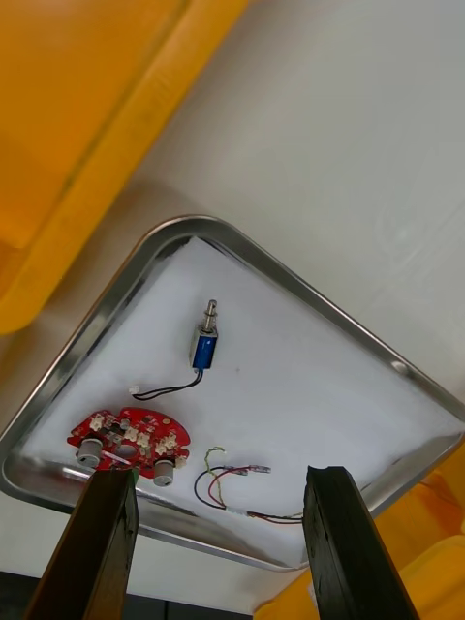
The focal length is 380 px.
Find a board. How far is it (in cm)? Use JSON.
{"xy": [131, 441], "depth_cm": 29.8}
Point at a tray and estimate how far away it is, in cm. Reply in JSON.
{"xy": [310, 295], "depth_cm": 24.9}
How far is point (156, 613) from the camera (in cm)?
44.4
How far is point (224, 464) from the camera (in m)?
0.344
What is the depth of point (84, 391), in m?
0.281
